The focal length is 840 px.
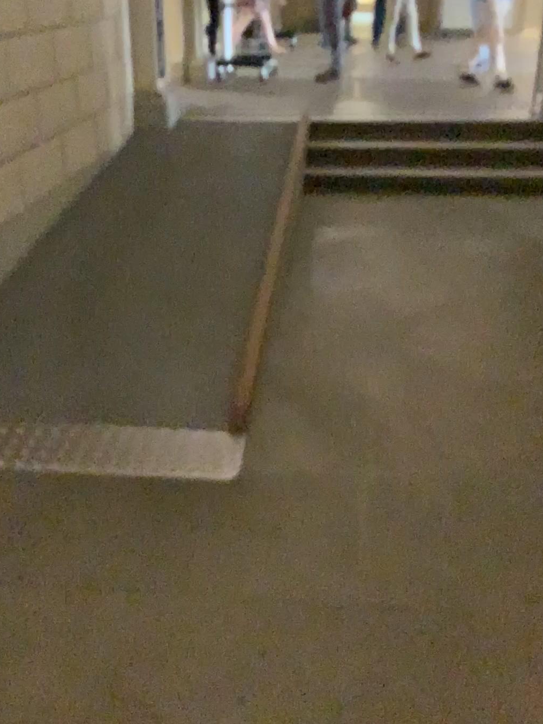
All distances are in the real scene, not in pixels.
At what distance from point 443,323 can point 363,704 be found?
7.14ft

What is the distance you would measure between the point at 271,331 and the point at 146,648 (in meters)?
1.85

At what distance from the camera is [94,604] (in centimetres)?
214

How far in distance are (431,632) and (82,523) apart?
3.32 ft

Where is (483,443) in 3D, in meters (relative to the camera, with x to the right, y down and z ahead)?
(0.71, 0.27, 2.86)

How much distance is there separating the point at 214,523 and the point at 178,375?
33.4 inches

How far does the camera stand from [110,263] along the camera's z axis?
159 inches

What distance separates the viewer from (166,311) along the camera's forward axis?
3.61 metres

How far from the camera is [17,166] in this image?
159 inches

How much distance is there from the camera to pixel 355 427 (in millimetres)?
2942

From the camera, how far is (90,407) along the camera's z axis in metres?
2.98

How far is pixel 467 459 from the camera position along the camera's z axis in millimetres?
2770

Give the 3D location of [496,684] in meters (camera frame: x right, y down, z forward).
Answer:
(0.50, 0.71, 1.93)

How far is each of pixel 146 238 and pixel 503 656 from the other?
114 inches

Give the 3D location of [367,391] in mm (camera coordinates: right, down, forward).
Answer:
(359, 109, 3177)

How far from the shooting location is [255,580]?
223 cm

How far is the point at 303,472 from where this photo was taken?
8.84 feet
